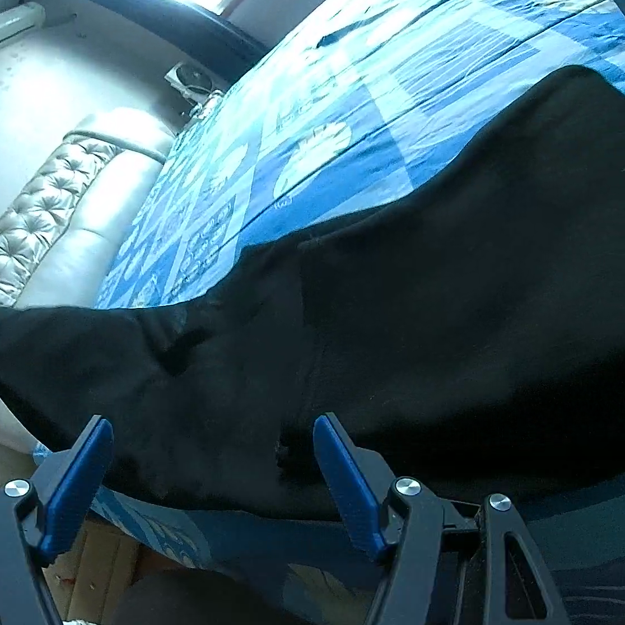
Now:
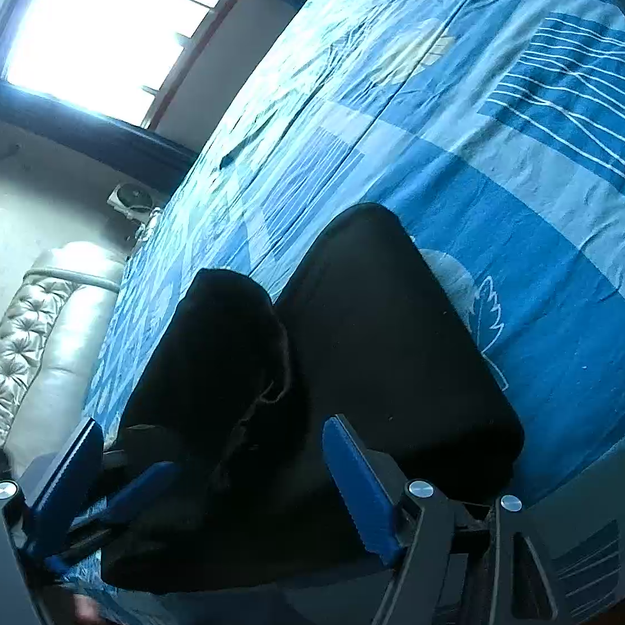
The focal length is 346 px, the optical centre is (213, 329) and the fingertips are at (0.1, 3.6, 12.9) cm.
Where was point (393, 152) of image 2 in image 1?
[578, 57]
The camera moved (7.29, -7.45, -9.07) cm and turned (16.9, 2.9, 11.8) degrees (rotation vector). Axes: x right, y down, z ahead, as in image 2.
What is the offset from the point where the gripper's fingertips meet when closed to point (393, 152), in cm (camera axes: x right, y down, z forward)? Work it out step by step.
Same point in image 1: (578, 57)
Lens distortion: too large to triangulate
Depth ≈ 23.5 cm
Right of the camera ≈ 15.3 cm
Down from the camera ≈ -15.0 cm
Offset = (right, down, depth) - fingertips = (15.3, -15.0, 23.5) - (0.1, 3.6, 12.9) = (15.2, -18.6, 10.6) cm
Between the fingers? no
